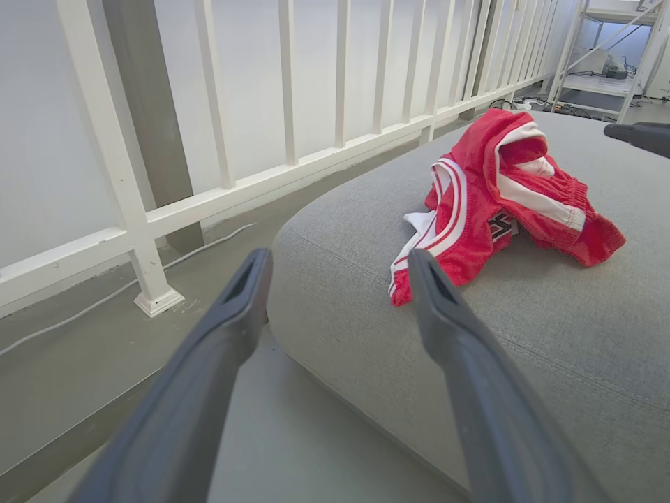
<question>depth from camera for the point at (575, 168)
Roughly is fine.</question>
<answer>About 0.58 m</answer>
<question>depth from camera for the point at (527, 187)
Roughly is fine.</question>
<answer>About 0.33 m</answer>
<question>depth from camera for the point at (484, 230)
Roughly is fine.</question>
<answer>About 0.34 m</answer>
